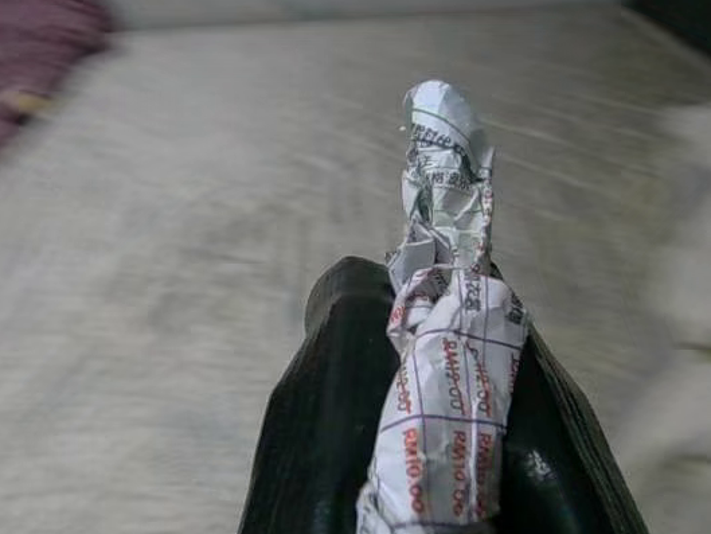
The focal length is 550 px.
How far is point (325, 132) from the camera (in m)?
0.869
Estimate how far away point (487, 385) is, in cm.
6.0
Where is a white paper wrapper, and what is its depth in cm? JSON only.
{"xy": [436, 431], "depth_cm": 5.7}
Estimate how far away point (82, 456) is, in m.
0.450
